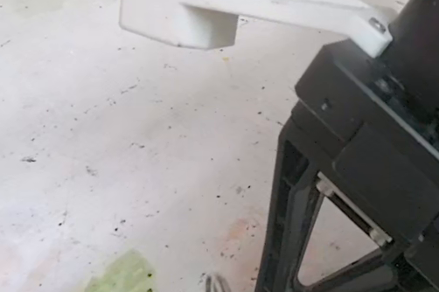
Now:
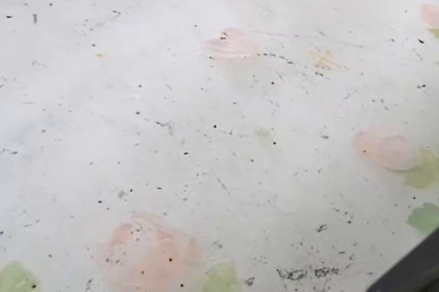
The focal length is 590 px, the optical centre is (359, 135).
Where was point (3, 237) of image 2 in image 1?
[125, 225]
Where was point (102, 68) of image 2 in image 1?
[228, 71]
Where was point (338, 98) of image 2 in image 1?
out of view
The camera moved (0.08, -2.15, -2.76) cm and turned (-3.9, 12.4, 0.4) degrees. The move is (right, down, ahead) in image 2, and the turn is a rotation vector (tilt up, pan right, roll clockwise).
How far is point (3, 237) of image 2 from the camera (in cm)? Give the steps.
In image 1: (125, 225)
Lens distortion: small, but non-square pixels can throw off triangulation
Depth by eye ≈ 26.7 cm
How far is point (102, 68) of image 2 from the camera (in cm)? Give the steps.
In image 1: (228, 71)
Lens distortion: small, but non-square pixels can throw off triangulation
Depth by eye ≈ 36.2 cm
